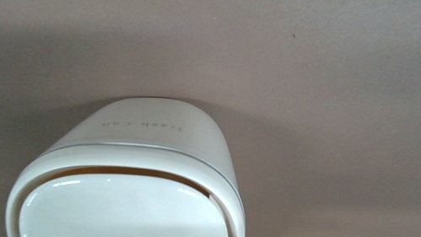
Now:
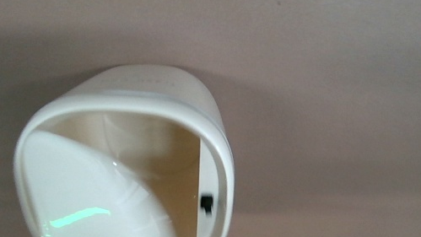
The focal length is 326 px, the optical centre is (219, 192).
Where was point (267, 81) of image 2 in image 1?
[279, 114]
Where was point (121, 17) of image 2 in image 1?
[126, 48]
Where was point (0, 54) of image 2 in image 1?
[0, 85]
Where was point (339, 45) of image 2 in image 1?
[356, 79]
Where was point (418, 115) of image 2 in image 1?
out of view
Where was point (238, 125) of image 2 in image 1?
[247, 158]
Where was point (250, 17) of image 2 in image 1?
[262, 49]
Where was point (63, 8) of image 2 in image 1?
[66, 40]
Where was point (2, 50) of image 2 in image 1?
[2, 81]
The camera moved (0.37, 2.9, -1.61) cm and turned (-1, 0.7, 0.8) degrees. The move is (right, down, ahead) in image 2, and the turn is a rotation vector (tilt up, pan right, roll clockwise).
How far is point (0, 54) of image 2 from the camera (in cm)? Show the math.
In image 1: (0, 85)
Lens distortion: small
With the camera's turn undone = (0, 85) rotated by (1, -0.7, -0.8) degrees = (-9, 81)
Shift in y = 81 − 54 = 27 px
Pixels from centre = 81 − 192 = -111 px
Depth = (focal length × move down − pixels from centre × move ahead) / shift = (326 × 2.9 − (-111) × (-1.61)) / 27 = (945.4 − 178.71) / 27 = 766.69 / 27 = 28.4 cm
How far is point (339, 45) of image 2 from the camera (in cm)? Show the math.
In image 1: (356, 79)
Lens distortion: small
With the camera's turn undone = (356, 79) rotated by (1, -0.7, -0.8) degrees = (351, 71)
Shift in y = 71 − 45 = 26 px
Pixels from centre = 71 − 192 = -121 px
Depth = (focal length × move down − pixels from centre × move ahead) / shift = (326 × 2.9 − (-121) × (-1.61)) / 26 = (945.4 − 194.81) / 26 = 750.59 / 26 = 28.9 cm
